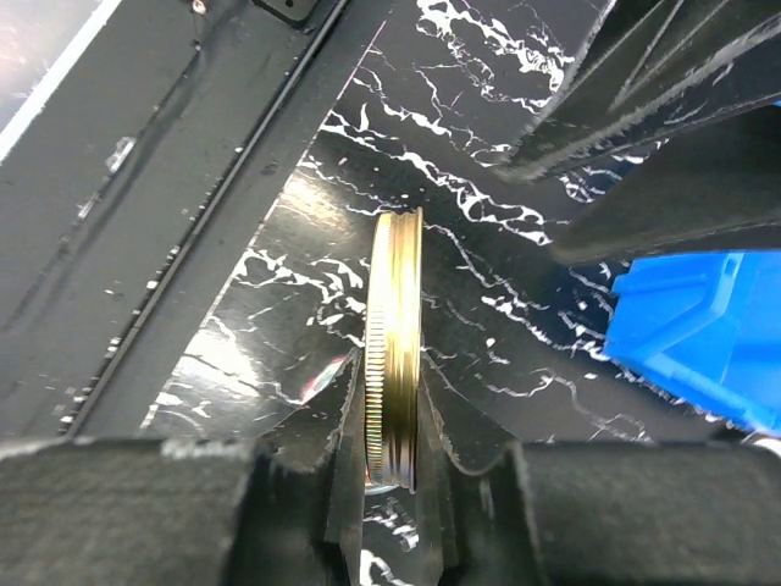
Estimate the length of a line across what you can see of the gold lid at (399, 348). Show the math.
Real size ≈ 1.2 cm
Edge pixels: (366, 348), (419, 349)
Size in the image = √((419 − 366)² + (349 − 348)²) = 53 px
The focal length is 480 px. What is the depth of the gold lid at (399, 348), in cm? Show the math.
Distance from the camera = focal length × real size / size in the image = 480 × 1.2 / 53 = 10.9 cm
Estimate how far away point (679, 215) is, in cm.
12.9
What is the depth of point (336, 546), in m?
0.08
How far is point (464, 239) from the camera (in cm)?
38.3
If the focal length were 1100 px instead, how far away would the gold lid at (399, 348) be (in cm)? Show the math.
Distance from the camera = focal length × real size / size in the image = 1100 × 1.2 / 53 = 24.9 cm
